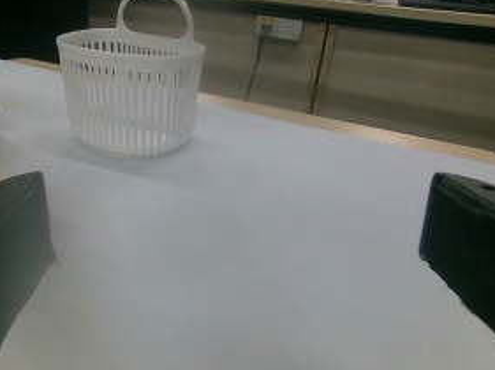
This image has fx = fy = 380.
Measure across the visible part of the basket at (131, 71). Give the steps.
True size ≈ 12.7 cm
Edges: (63, 84), (201, 62)
Size in the image = √((201 - 63)² + (84 - 62)²) = 140 px
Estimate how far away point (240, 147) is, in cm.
38.5
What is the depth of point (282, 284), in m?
0.22
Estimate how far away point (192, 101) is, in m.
0.36
